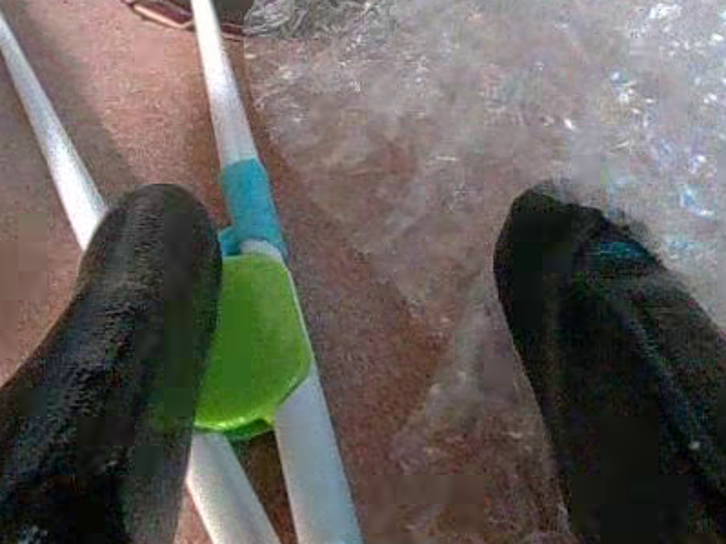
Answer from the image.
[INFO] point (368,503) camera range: 0.101 m.
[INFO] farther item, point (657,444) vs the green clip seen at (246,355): The green clip seen at (246,355).
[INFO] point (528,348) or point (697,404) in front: Point (697,404).
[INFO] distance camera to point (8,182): 0.141 m.
